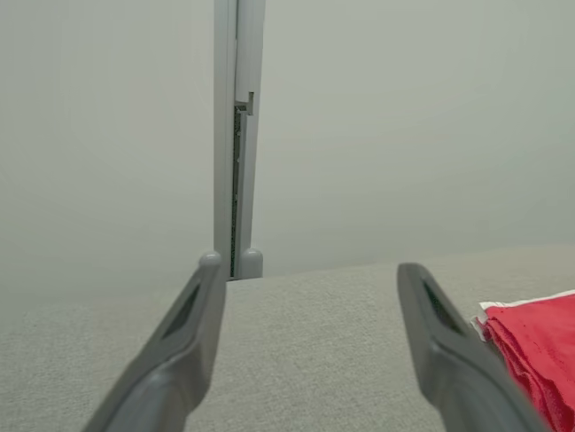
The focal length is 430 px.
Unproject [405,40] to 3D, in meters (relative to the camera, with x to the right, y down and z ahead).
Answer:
(0.196, -0.291, 0.726)

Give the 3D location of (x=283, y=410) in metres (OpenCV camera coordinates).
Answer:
(-0.002, 0.117, 0.254)

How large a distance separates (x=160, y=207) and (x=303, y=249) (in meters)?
0.264

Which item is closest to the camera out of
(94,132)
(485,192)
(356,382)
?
(356,382)

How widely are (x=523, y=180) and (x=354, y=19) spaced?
1.787ft

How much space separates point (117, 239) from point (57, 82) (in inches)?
9.06

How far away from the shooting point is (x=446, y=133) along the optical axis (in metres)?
0.823

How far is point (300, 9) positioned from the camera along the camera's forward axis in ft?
2.141

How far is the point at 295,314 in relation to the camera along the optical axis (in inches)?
14.24

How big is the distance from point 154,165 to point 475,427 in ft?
2.118

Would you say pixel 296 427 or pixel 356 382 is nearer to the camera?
pixel 296 427

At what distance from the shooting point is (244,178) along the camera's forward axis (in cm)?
71.9

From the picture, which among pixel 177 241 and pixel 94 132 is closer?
pixel 94 132

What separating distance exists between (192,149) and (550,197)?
837mm

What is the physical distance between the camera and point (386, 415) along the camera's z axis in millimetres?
253

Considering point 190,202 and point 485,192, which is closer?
point 190,202

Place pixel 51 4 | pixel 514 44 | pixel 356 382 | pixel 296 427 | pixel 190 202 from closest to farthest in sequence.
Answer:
1. pixel 296 427
2. pixel 356 382
3. pixel 51 4
4. pixel 190 202
5. pixel 514 44

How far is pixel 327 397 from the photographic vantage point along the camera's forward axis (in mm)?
265

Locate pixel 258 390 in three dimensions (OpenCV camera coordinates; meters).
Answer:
(-0.018, 0.110, 0.269)

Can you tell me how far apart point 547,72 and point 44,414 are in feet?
3.249

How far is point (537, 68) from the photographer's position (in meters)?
0.843

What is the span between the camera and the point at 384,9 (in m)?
0.696

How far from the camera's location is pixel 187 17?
1.992ft
